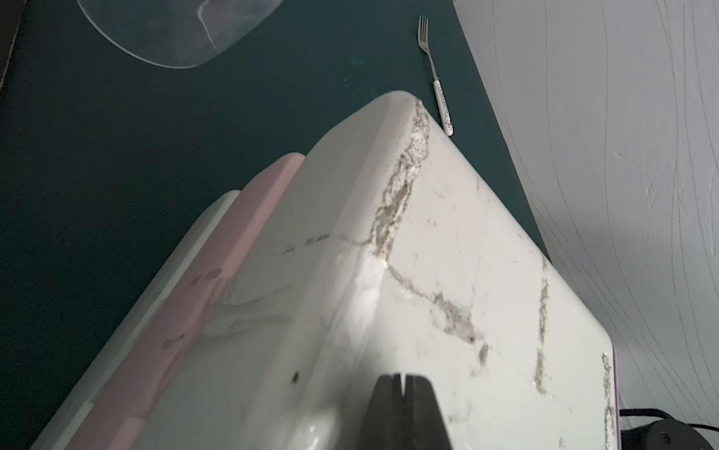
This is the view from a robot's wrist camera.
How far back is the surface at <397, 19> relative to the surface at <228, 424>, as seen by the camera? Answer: It's 414 mm deeper.
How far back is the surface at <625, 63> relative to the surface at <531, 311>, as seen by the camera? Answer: It's 351 mm deeper.
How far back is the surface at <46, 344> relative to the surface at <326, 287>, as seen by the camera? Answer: It's 146 mm deeper.
